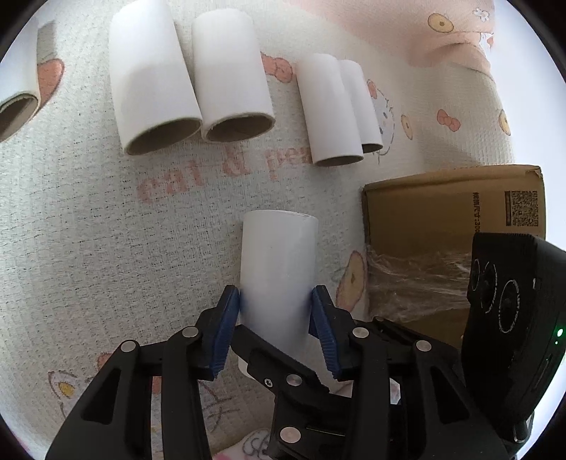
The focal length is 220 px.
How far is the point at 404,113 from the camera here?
0.34 metres

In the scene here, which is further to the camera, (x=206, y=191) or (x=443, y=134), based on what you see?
(x=443, y=134)

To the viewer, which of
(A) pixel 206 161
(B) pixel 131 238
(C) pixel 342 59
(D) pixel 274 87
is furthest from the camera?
(C) pixel 342 59

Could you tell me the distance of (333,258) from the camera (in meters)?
0.19

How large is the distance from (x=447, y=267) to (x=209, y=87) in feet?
0.74

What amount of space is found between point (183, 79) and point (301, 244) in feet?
0.34

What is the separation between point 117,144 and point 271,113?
0.288 ft

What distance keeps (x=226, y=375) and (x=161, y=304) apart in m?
0.07

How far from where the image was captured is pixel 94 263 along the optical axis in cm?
8.3

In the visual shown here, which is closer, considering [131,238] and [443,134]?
[131,238]

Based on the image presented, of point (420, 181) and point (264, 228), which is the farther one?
point (420, 181)

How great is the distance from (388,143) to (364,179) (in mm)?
112

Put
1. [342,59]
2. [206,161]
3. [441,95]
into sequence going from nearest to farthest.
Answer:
[206,161]
[342,59]
[441,95]

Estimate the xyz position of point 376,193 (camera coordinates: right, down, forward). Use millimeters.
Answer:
(102, -44, 210)

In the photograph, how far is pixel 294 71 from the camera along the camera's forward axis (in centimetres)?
16.4

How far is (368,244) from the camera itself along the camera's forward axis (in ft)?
0.74

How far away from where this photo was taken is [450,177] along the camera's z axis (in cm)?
14.2

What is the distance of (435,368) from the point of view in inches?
1.98

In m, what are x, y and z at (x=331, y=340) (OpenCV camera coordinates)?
(0.020, 0.041, 0.076)

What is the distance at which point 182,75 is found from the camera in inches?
2.94

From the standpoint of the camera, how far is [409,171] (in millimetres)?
325

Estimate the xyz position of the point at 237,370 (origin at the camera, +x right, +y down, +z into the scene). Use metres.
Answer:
(-0.030, 0.099, 0.135)

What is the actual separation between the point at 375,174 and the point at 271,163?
0.16 metres
